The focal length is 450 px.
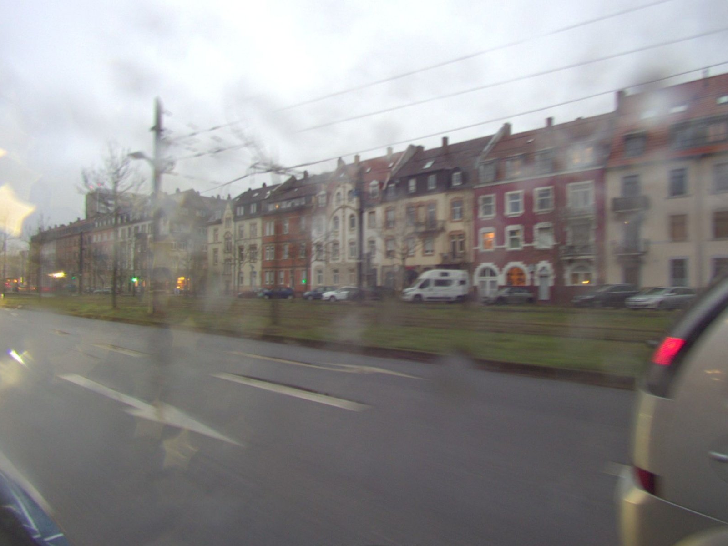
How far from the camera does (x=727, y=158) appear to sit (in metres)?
31.1

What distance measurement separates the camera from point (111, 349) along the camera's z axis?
11039 millimetres

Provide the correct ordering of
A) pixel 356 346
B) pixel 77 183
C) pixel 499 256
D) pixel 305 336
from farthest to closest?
pixel 499 256 > pixel 77 183 > pixel 305 336 > pixel 356 346

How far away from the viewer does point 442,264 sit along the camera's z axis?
45928mm

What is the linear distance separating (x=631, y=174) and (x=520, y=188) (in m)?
9.12

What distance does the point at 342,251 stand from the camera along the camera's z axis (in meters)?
56.4

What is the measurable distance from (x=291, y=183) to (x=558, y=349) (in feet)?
221

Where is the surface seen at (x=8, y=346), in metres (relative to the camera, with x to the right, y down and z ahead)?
(-9.09, 1.82, 11.91)

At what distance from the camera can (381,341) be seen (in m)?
9.98

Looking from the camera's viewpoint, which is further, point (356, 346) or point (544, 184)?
point (544, 184)

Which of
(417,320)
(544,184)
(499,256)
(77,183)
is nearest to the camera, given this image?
(417,320)

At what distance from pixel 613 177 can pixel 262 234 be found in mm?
47521

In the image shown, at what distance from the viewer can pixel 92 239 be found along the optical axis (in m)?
57.2

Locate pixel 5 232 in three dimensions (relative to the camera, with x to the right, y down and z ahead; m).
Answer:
(-30.39, -3.33, 39.41)

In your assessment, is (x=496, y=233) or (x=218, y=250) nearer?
(x=496, y=233)

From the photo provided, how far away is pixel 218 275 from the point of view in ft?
250

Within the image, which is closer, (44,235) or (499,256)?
(44,235)

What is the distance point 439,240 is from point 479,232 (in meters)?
4.18

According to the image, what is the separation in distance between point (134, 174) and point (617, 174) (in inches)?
1353

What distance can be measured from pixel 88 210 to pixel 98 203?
2.92 feet

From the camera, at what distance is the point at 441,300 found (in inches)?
1400

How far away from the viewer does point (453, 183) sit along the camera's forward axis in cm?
4642

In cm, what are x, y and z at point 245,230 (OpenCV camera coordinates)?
(-1832, -639, 7112)
